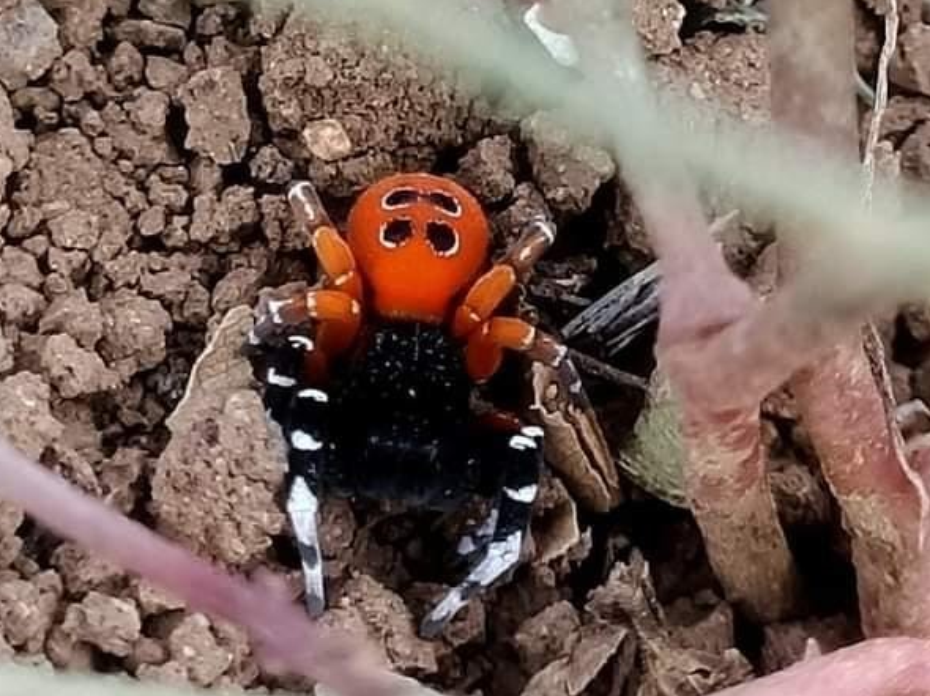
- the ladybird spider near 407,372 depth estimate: 103 millimeters
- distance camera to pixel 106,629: 87 millimeters
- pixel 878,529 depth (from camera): 81 millimeters
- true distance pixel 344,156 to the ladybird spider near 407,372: 9 millimeters
